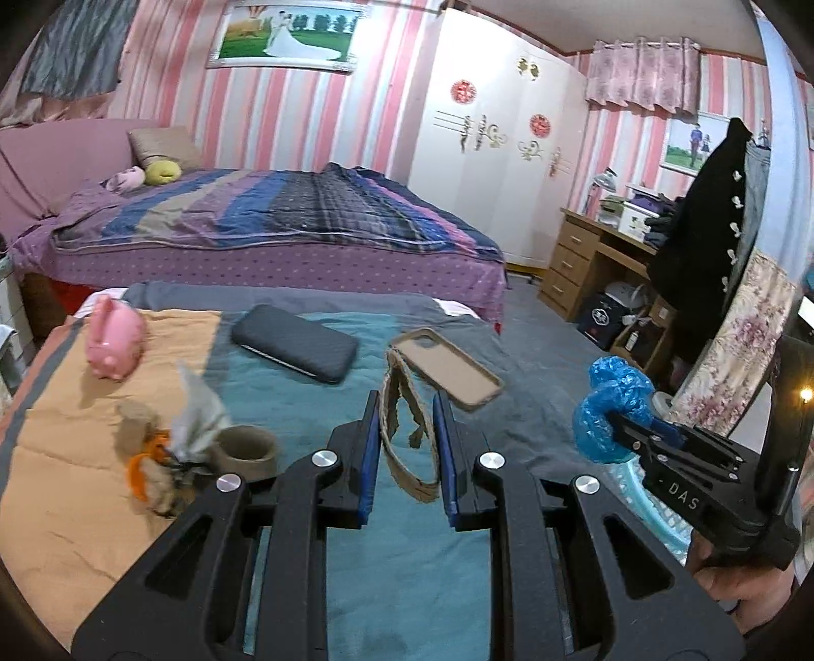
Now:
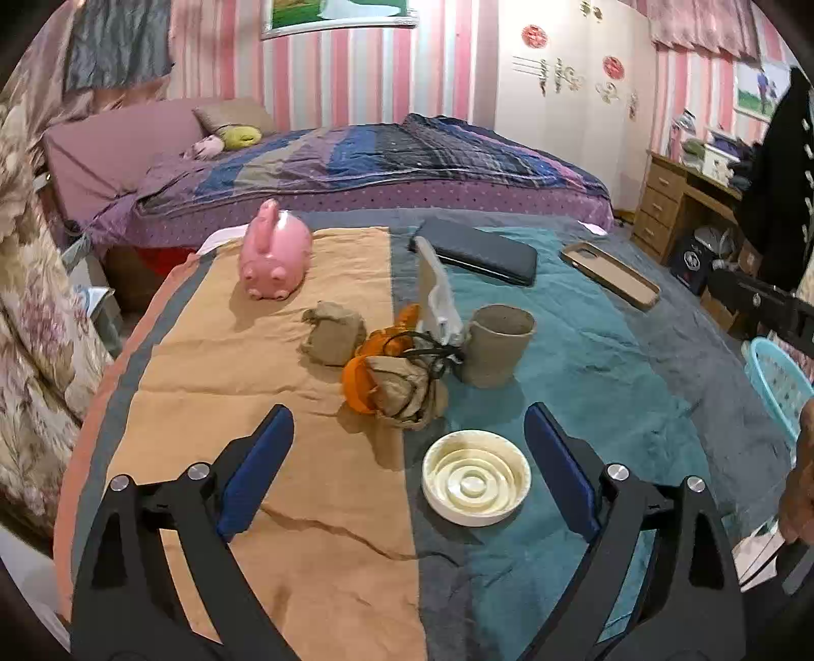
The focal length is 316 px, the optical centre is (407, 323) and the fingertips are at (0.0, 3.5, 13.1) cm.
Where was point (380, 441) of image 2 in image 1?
[155, 524]
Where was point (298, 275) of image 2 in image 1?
[127, 363]
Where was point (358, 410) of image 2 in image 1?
[138, 497]
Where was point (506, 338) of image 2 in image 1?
[238, 461]
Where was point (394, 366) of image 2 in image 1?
[153, 471]
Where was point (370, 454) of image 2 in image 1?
[145, 533]
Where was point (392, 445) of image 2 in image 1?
[160, 530]
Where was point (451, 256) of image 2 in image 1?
[263, 350]
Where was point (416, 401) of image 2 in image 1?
[167, 503]
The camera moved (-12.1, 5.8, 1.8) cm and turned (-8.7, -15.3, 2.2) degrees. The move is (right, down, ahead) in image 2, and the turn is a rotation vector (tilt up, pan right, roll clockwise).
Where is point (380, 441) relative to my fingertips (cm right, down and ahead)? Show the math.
In image 1: (155, 524)
Lens distortion: too large to triangulate
Estimated depth ≈ 18.6 cm
Right of the camera ≈ -1.7 cm
Down from the camera ≈ 7.3 cm
From the fingertips = (right, down, depth) - fingertips = (-1.7, 7.3, 18.6) - (0.0, 3.5, 13.1) = (-1.7, 3.8, 5.5) cm
Is that point where the fingertips would close? no
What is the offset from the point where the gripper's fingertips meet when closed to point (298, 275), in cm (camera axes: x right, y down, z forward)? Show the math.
In image 1: (127, 363)
Lens distortion: too large to triangulate
Estimated depth ≈ 29.7 cm
Right of the camera ≈ -10.8 cm
Down from the camera ≈ -4.8 cm
From the fingertips = (right, down, depth) - fingertips = (-10.8, -4.8, 29.7) - (0.0, 3.5, 13.1) = (-10.8, -8.3, 16.6) cm
Is that point where the fingertips would close? no
